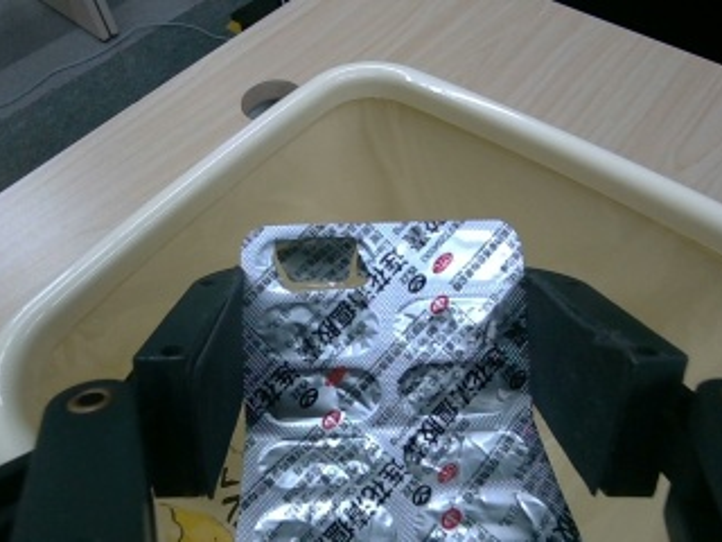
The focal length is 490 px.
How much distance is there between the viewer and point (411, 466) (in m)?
0.088

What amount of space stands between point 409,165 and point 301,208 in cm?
4.5

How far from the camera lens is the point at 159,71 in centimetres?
142.8

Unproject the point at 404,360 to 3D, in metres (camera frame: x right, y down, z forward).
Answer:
(0.008, 0.017, 0.096)

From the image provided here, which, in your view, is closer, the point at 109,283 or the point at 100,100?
the point at 109,283

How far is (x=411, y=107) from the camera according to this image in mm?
167

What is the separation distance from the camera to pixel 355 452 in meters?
0.089

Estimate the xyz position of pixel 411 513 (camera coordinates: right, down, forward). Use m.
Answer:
(0.009, 0.041, 0.083)

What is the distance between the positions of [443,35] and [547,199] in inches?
11.98

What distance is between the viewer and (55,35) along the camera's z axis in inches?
59.85

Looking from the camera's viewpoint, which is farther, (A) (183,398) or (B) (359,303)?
(B) (359,303)

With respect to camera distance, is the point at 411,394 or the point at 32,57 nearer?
the point at 411,394

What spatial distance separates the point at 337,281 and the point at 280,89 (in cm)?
32.0

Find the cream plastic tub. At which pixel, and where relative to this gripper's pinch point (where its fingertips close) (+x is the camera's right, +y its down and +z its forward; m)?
[594, 170], offset (0.061, -0.037, 0.030)

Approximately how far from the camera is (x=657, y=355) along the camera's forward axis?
6.9 cm

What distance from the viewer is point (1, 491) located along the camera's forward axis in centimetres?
6.1

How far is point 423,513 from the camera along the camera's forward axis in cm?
8.3

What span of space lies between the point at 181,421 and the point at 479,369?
0.056 metres

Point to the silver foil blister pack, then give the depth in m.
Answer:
[382,385], 0.094 m
